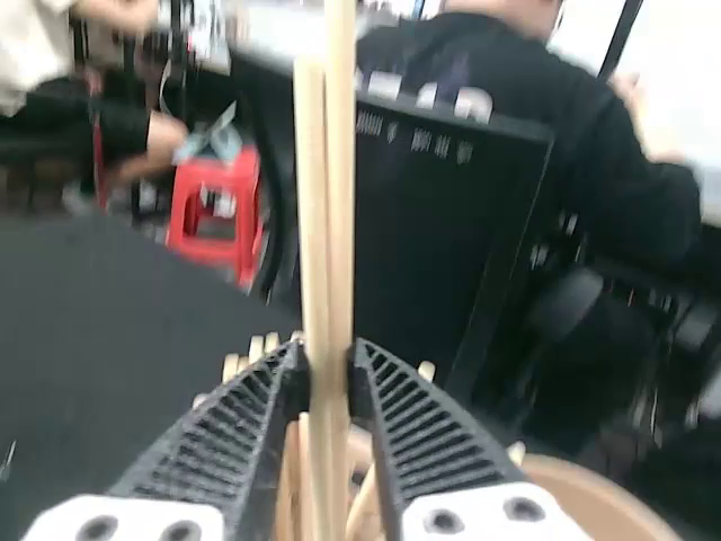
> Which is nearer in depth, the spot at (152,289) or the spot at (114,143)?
The spot at (152,289)
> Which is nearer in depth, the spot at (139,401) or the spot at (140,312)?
The spot at (139,401)
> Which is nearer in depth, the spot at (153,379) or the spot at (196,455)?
The spot at (196,455)
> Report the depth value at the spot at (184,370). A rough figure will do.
42 centimetres
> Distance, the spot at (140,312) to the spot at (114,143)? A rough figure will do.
136 centimetres
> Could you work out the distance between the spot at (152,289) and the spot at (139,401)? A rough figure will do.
15 centimetres
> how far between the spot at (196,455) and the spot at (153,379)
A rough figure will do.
35 centimetres
